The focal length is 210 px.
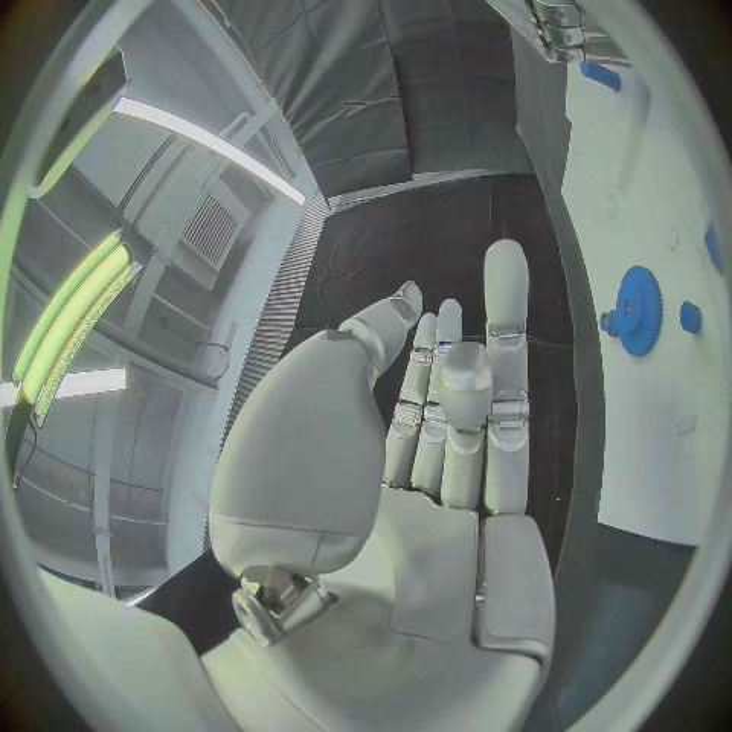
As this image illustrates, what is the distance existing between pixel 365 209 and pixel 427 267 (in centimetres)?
62.0

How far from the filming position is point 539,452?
52.4cm

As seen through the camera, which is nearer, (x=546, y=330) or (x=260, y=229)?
(x=546, y=330)

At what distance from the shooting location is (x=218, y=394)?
131.1 centimetres

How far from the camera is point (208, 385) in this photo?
1354 mm

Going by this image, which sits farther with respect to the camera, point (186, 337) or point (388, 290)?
point (186, 337)

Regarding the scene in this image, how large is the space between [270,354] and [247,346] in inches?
10.53

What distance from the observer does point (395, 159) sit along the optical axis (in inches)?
40.32

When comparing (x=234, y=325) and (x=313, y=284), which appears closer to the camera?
(x=313, y=284)

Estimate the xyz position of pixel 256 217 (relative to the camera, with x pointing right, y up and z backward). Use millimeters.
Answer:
(-1156, 1255, -1721)

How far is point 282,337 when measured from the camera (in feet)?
3.851

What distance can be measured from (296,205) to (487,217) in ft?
5.214

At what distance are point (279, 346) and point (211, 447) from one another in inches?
32.61

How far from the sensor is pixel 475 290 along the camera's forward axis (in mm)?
755

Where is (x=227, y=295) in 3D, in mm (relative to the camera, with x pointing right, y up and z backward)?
(-1299, 547, -1590)

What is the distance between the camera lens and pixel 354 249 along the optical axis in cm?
109.0

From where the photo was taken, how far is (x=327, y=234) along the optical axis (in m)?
1.248

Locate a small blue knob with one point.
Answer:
(688,316)
